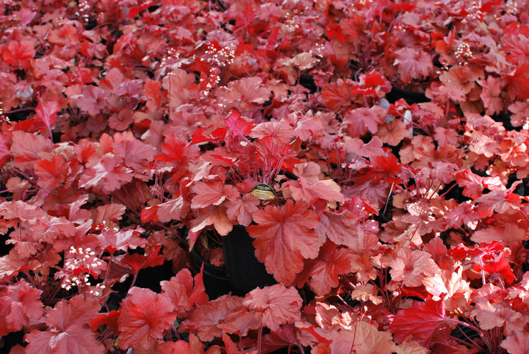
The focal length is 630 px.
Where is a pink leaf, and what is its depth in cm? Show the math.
Pixel: (285, 239)
Edges: (281, 281), (289, 200)
Size in the image = sqrt((289 - 281)^2 + (281 - 200)^2) = 81 px
True size ≈ 9.5 cm
Distance = focal length * true size / size in the image = 630 * 9.5 / 81 = 73.9 cm
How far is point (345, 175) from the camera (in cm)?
100.3
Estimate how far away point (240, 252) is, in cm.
81.4
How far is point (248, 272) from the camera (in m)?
0.824
